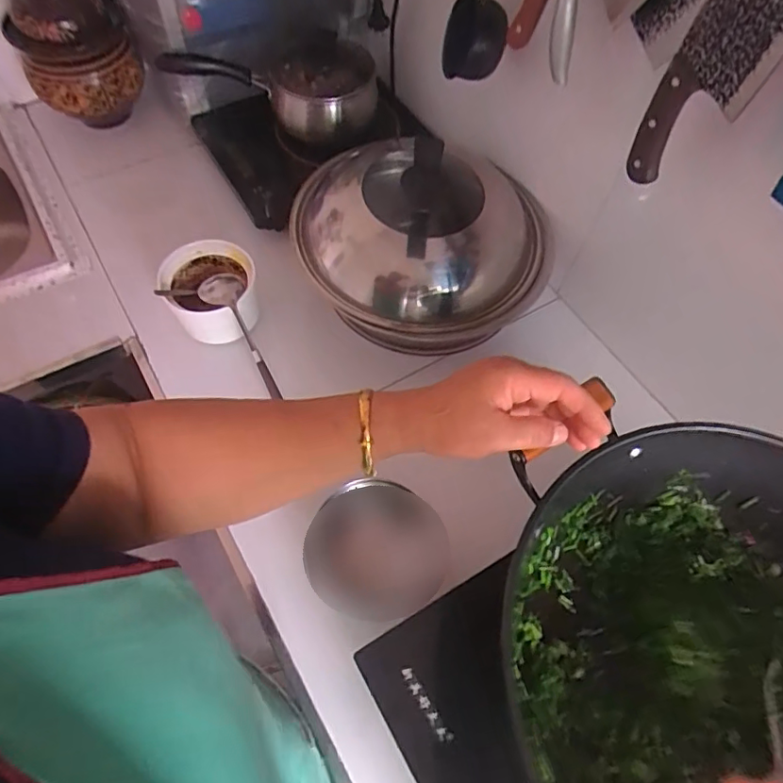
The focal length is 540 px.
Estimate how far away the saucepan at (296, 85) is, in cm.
93.4
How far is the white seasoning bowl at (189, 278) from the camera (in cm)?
77.0
